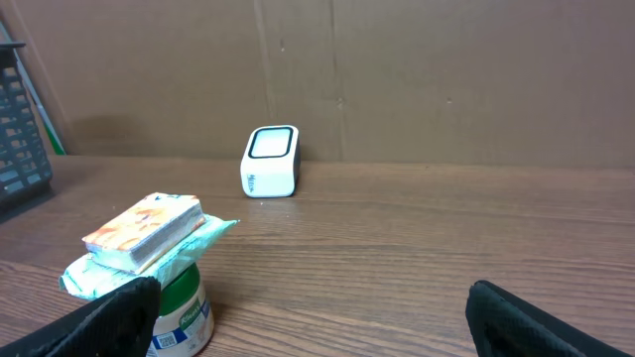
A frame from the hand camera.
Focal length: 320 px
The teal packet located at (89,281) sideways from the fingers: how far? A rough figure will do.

16 centimetres to the left, approximately.

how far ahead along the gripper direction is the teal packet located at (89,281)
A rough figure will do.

Roughly 11 centimetres ahead of the tips.

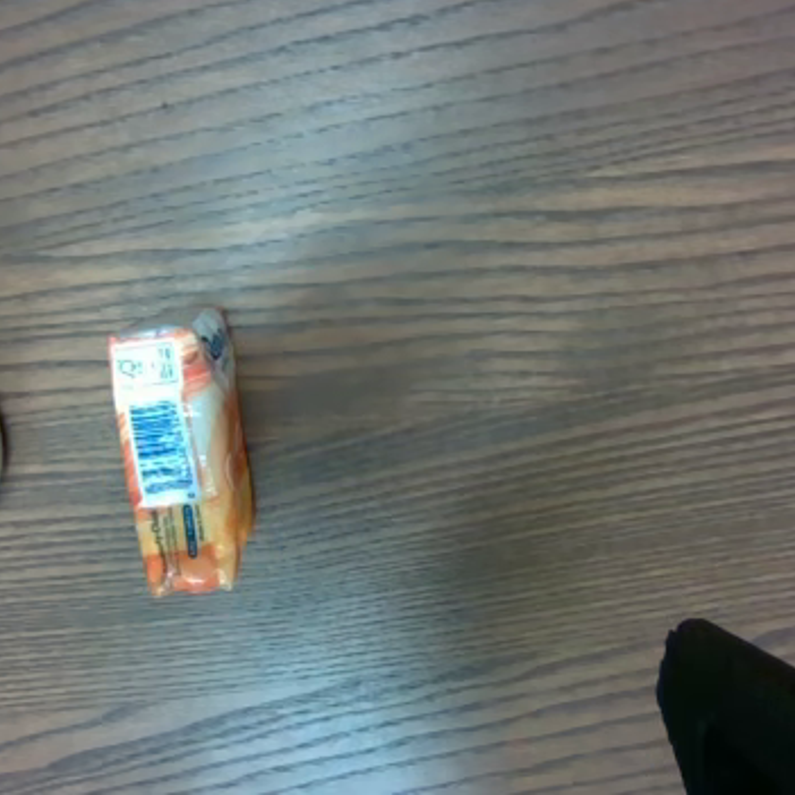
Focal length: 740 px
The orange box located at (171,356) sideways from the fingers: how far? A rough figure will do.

4 centimetres to the left, approximately.

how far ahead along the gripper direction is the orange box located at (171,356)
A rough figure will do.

Roughly 10 centimetres ahead of the tips.

